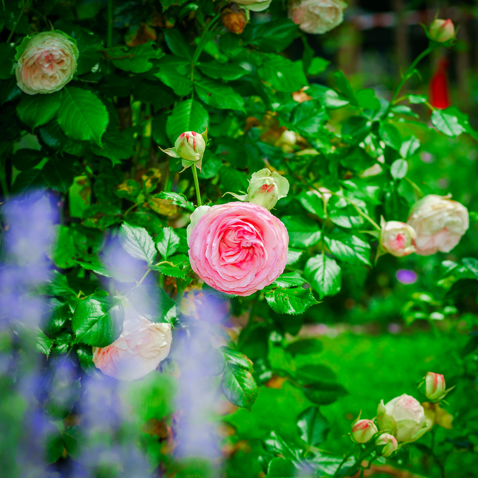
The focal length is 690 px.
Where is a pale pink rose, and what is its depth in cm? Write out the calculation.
Position in the image: (237, 247)
Edge pixels: (187, 232), (286, 262)
Apparent size = sqrt((286 - 187)**2 + (262 - 232)**2) = 103 px
Physical size ~ 8.6 cm
Depth = focal length * physical size / apparent size = 690 * 8.6 / 103 = 57.6 cm
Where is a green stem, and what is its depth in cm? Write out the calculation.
Position in the image: (407, 77)
Edge pixels: (382, 117), (429, 46)
Apparent size = sqrt((429 - 382)**2 + (117 - 46)**2) = 85 px
Physical size ~ 10.0 cm
Depth = focal length * physical size / apparent size = 690 * 10.0 / 85 = 81.2 cm
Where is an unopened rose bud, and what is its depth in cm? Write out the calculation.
Position in the image: (265, 188)
Edge pixels: (226, 193), (288, 181)
Apparent size = sqrt((288 - 226)**2 + (193 - 181)**2) = 63 px
Physical size ~ 5.4 cm
Depth = focal length * physical size / apparent size = 690 * 5.4 / 63 = 59.1 cm
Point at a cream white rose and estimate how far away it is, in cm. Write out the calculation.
Position in the image: (135, 348)
Edge pixels: (102, 371), (168, 323)
Apparent size = sqrt((168 - 102)**2 + (371 - 323)**2) = 82 px
Physical size ~ 7.8 cm
Depth = focal length * physical size / apparent size = 690 * 7.8 / 82 = 65.6 cm
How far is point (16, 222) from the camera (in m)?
0.73
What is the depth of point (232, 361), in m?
0.70
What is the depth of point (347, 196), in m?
0.79
